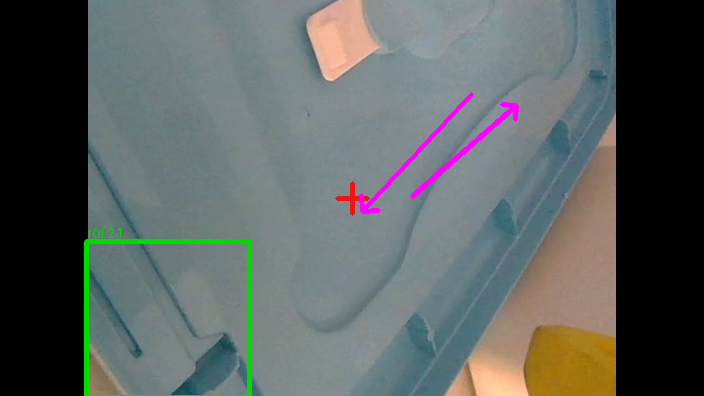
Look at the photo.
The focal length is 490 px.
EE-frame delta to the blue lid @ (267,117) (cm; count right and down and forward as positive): (-0.5, -2.9, +5.2)
